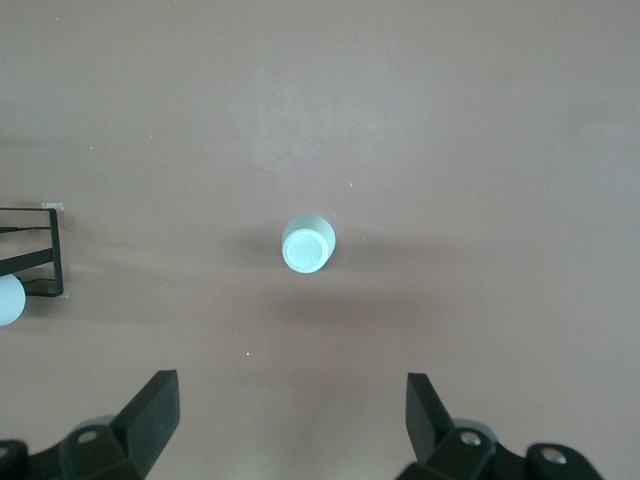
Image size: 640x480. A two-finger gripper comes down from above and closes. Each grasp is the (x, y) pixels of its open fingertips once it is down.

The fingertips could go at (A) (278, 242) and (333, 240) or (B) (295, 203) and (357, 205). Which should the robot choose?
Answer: A

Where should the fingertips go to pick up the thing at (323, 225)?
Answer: [[279, 234], [337, 252]]

